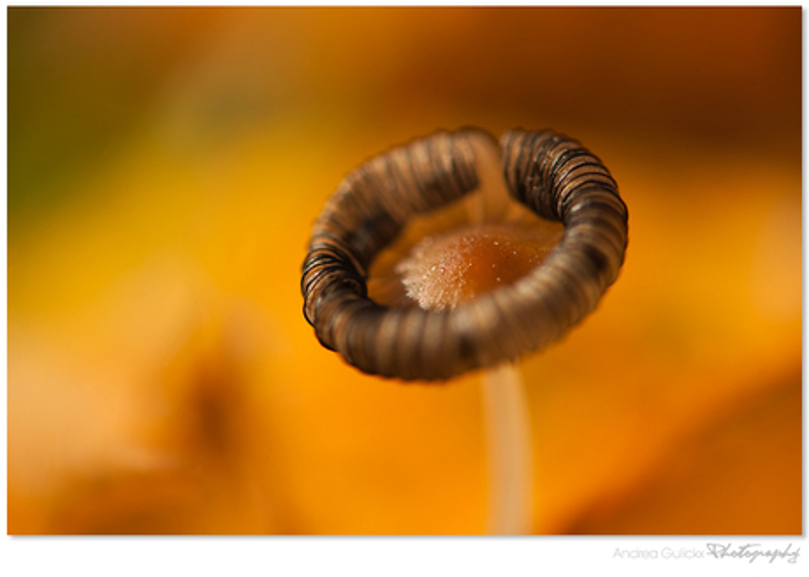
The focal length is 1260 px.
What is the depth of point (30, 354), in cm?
6.6
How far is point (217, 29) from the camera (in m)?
0.067
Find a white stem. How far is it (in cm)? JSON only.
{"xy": [509, 451], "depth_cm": 6.2}
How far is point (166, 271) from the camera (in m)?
0.070
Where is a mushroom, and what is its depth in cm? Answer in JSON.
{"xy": [466, 270], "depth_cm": 5.4}
